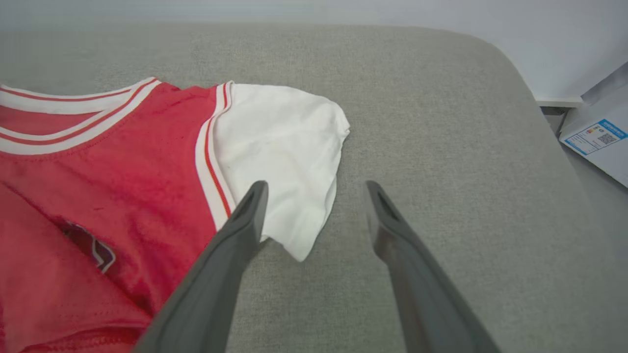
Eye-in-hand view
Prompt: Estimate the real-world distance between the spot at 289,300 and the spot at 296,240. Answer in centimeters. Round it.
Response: 4 centimeters

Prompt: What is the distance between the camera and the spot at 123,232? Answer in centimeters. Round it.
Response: 15 centimeters

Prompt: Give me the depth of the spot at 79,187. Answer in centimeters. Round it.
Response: 17 centimeters

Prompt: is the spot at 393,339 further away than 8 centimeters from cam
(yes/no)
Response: Yes

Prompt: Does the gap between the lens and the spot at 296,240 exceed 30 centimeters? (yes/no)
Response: No

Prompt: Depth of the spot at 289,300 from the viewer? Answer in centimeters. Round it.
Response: 16 centimeters

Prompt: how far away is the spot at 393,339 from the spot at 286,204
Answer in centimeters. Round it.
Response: 11 centimeters

